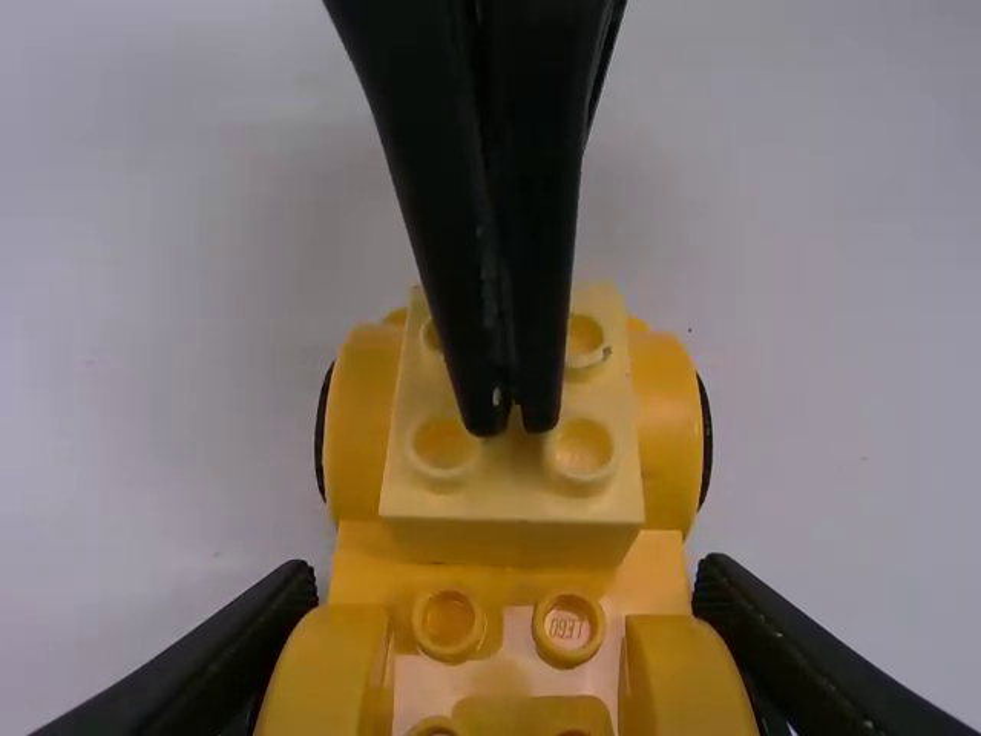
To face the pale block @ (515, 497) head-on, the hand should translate 0.00 meters to the right and 0.03 meters up.
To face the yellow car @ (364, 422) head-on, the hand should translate 0.02 meters to the left and 0.03 meters up.
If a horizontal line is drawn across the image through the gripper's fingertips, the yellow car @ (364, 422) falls above it.
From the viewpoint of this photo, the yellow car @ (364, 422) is 0.09 meters away.
